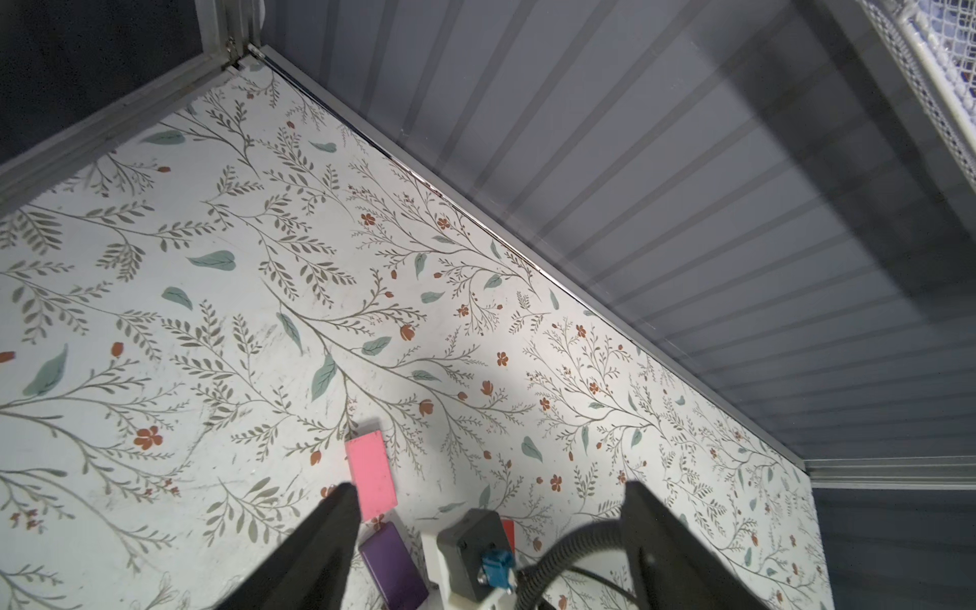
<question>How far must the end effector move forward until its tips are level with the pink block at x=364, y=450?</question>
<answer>The pink block at x=364, y=450: 14 cm.</answer>
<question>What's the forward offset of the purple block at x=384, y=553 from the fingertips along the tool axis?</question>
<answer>Roughly 9 cm.</answer>
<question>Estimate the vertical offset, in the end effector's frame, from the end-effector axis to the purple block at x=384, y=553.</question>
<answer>Shift 19 cm down.</answer>
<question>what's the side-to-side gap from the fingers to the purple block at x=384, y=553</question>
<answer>Something like 8 cm left.</answer>
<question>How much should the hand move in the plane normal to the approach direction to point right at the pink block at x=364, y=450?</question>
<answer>The gripper should go 10 cm left and 14 cm down.</answer>
